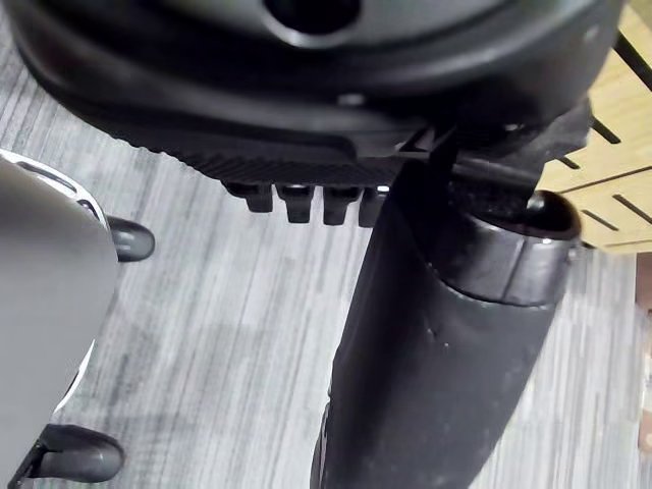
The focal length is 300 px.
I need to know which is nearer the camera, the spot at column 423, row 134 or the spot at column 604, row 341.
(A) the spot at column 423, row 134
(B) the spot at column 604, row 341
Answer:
(A) the spot at column 423, row 134
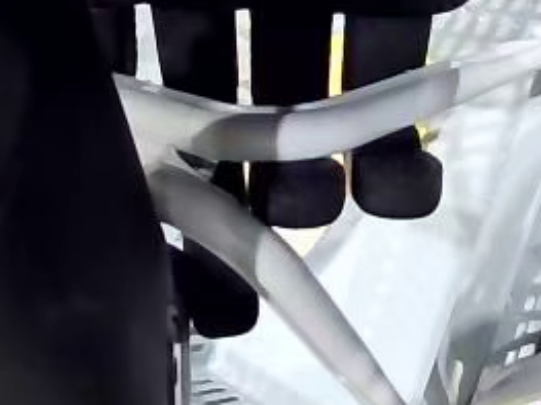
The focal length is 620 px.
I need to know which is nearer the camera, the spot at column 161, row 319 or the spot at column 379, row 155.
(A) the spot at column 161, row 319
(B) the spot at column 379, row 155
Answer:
(A) the spot at column 161, row 319
